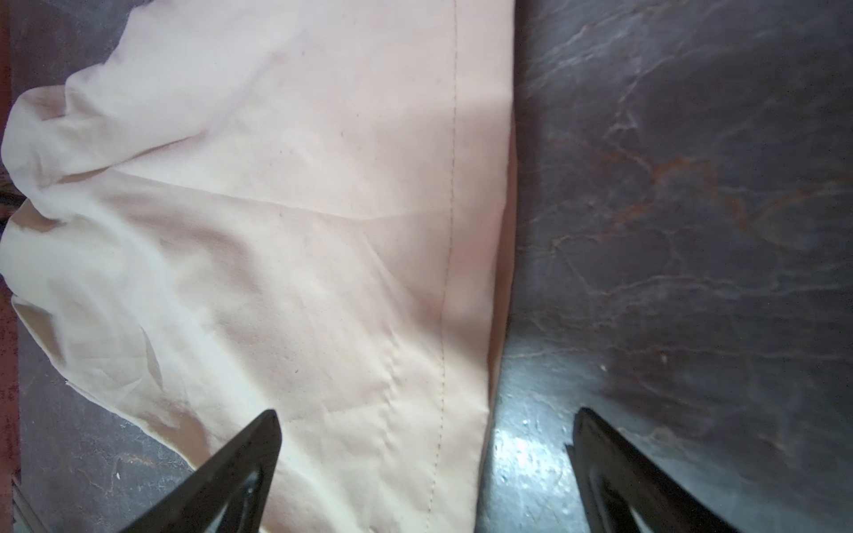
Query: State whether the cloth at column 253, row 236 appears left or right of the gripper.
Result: Left
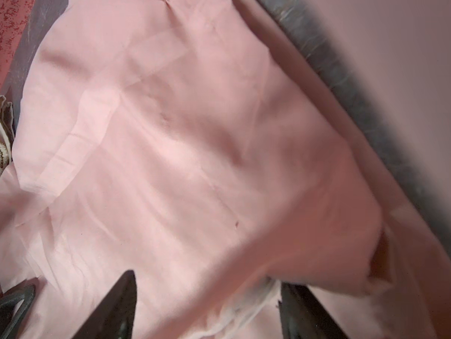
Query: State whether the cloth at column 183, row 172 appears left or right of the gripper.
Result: Left
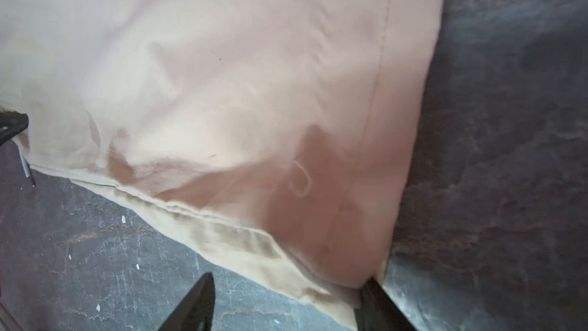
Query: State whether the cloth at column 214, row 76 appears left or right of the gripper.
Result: Left
